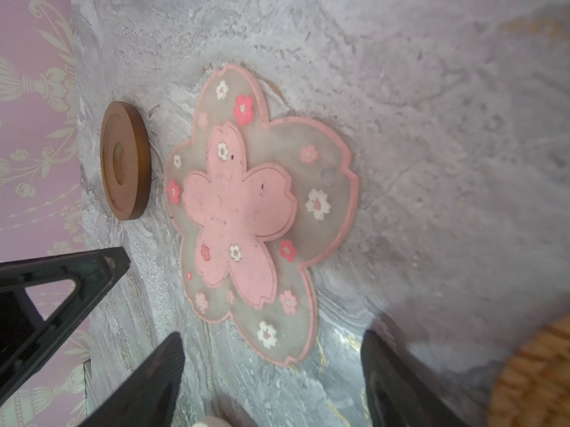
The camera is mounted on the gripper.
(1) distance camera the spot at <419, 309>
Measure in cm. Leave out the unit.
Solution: 8.6
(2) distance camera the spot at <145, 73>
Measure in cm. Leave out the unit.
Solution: 19.7
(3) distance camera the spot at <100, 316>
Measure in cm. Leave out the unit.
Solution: 36.9
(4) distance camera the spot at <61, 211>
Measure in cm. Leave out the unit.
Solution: 41.8
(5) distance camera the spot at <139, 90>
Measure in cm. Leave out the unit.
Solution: 20.8
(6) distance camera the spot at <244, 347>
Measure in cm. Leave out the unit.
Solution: 14.9
